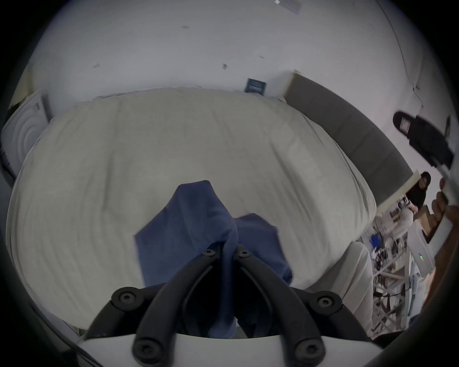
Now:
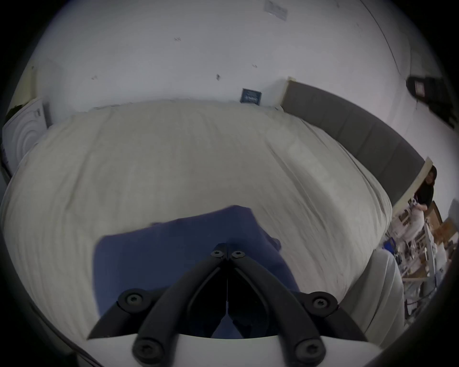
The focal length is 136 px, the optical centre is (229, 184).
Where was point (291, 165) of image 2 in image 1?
[289, 165]
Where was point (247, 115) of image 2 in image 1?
[252, 110]
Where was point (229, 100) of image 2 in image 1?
[234, 89]
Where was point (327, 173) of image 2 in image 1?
[320, 172]
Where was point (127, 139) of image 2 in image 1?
[146, 137]
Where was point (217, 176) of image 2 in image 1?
[231, 175]
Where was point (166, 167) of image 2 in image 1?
[189, 167]
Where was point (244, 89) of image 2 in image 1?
[249, 79]
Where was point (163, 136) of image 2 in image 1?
[181, 134]
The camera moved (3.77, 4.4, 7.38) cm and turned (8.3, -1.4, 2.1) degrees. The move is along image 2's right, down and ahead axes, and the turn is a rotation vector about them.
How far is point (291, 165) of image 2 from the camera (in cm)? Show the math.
Match in image 1: (289, 165)
Lens distortion: too large to triangulate
Estimated depth ≈ 36.0 cm
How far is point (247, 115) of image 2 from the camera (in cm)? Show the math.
Match in image 1: (252, 110)
Lens distortion: too large to triangulate
Estimated depth ≈ 61.6 cm
